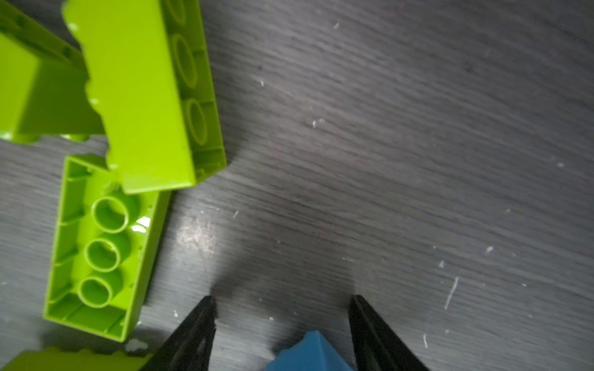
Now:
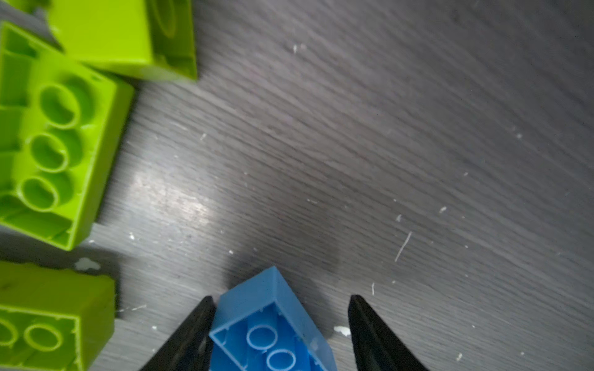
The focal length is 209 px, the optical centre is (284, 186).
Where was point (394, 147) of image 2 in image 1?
[425, 196]
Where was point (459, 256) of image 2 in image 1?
[517, 296]
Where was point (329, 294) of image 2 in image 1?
hidden
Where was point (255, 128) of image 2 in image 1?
[284, 199]
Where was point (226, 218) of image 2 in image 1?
[264, 286]
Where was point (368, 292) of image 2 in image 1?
[421, 345]
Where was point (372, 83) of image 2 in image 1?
[393, 141]
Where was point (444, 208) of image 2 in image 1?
[490, 248]
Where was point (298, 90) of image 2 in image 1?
[321, 159]
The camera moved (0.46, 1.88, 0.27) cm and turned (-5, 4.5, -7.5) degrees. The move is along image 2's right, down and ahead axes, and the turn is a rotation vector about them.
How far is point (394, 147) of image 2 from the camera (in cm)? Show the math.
Same point in image 1: (425, 196)
Lens distortion: small
Without the rotation = (425, 196) rotated by (5, -4.5, 7.5) degrees = (401, 194)
Shift in y = 194 - 147 = 47 px
Pixels from centre = 194 - 186 = 8 px
Depth = (focal length * move down - pixels from centre * move ahead) / shift = (209 * 1.88 - 8 * 0.27) / 47 = (392.92 - 2.16) / 47 = 390.76 / 47 = 8.3 cm
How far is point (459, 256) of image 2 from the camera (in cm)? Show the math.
Same point in image 1: (517, 296)
Lens distortion: small, but non-square pixels can throw off triangulation
Depth: about 10.8 cm
